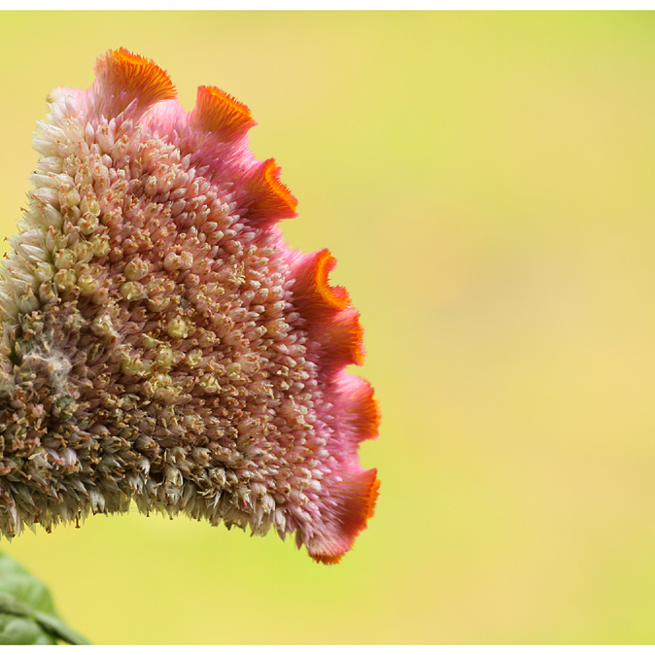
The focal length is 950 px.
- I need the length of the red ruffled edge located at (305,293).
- 3.2 in
